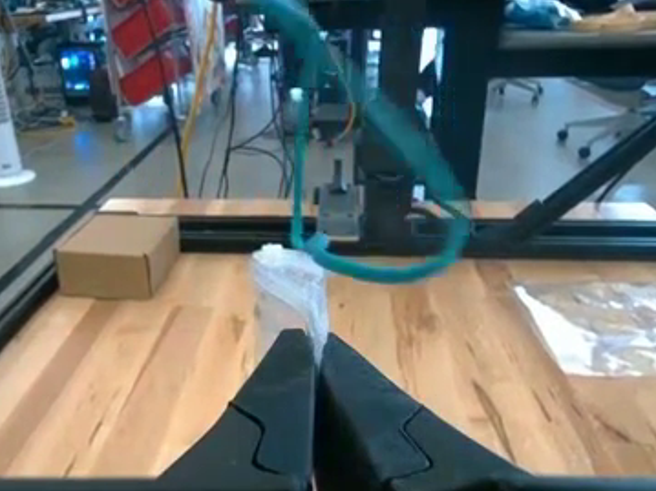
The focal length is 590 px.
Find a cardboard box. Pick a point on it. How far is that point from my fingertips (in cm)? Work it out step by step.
Where the fingertips would meet: pixel (310, 364), depth ≈ 11.0 cm
Cardboard box: pixel (117, 254), depth ≈ 60.8 cm
Ahead = object depth − fingertip depth = 60.8 − 11.0 = 49.8 cm
Right of the fingertips ≈ -15.1 cm
Down from the fingertips ≈ -2.5 cm
Straight-line distance = √(ahead² + right² + down²) = √(49.8² + (-15.1)² + (-2.5)²) = 52.1 cm
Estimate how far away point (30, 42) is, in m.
4.20
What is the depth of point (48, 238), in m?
2.62
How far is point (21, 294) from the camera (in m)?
0.60
